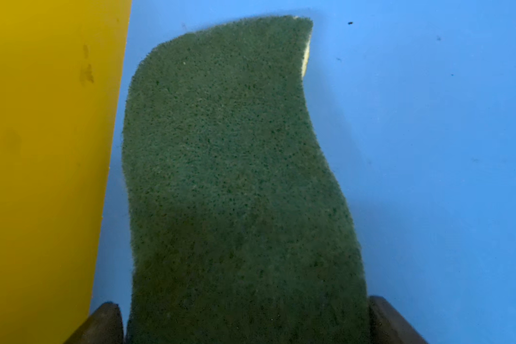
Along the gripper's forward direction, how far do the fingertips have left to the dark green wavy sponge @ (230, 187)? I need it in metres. Close to 0.025 metres.
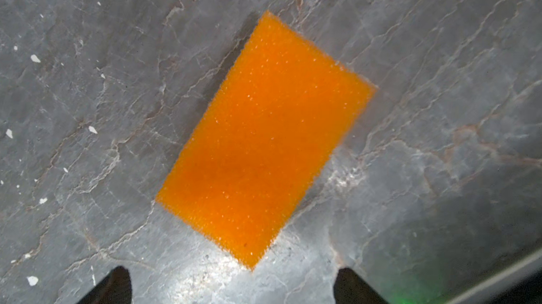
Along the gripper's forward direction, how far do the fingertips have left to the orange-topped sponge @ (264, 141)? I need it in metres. Close to 0.054 metres.
